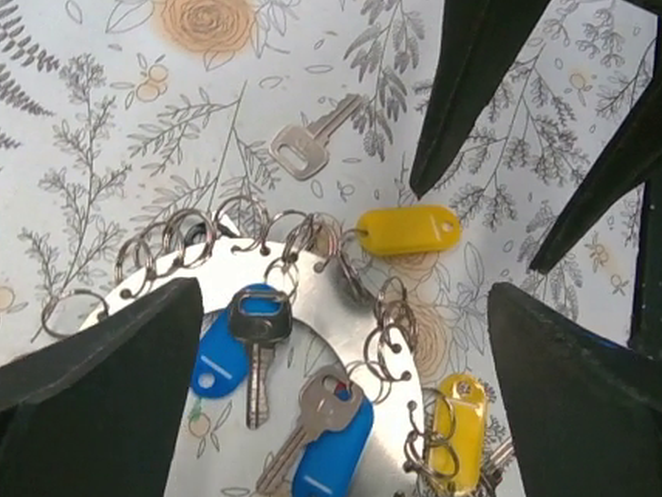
The yellow key at (410,229) — how far ahead of the fingertips along the approach axis? In cm, please. Roughly is fine. Number only. Answer: 8
How far from the tips of my gripper is the blue key at (324,476)? In cm, please. Roughly is fine. Number only. Answer: 11
How far to the side of the end effector does the yellow key at (410,229) lie? In cm, please. Roughly is fine. Number only. Count right as positive. Answer: 3
